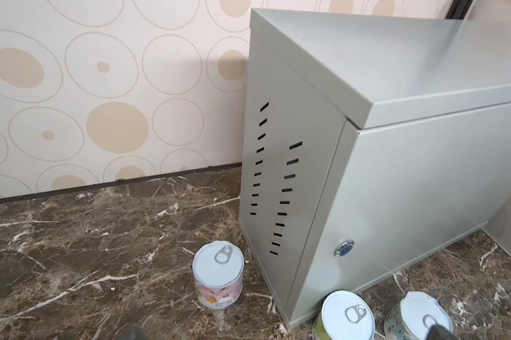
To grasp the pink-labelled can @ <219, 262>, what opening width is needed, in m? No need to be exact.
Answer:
Looks like 0.07 metres.
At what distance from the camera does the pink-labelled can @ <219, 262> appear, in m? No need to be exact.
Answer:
0.41 metres or so.
